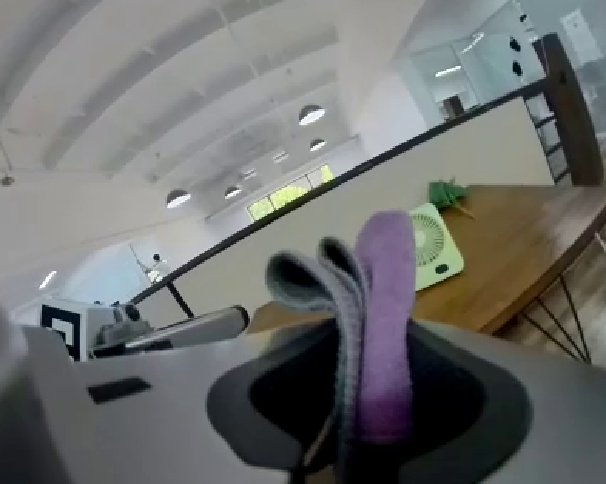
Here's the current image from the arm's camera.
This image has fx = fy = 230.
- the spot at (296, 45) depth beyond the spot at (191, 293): 2.279 m
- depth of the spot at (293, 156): 5.640 m
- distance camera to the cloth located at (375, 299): 0.096 m
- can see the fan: yes
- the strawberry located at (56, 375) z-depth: no strawberry in this image
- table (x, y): (528, 239)
